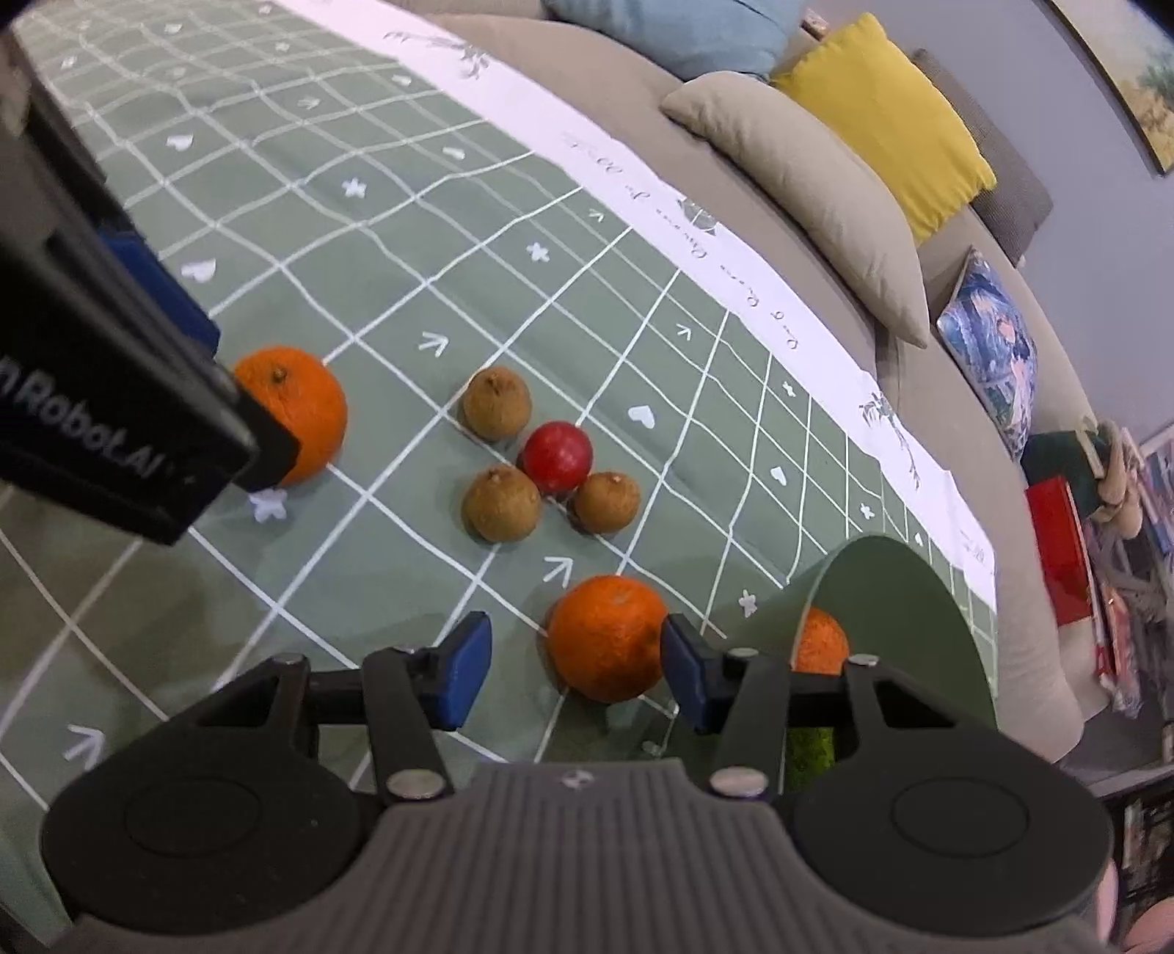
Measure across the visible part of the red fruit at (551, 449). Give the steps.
Real size ≈ 2.6 cm
Endpoints: (535, 429), (579, 483)
Apparent size = √((579 − 535)² + (483 − 429)²) = 70 px
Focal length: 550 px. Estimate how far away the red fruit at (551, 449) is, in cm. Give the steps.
Depth = focal length × real size ÷ apparent size = 550 × 2.6 ÷ 70 = 20.4 cm
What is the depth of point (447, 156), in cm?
29.0
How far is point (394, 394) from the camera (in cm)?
20.0
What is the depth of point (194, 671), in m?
0.122
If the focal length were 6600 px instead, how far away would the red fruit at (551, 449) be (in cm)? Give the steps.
Depth = focal length × real size ÷ apparent size = 6600 × 2.6 ÷ 70 = 245.1 cm
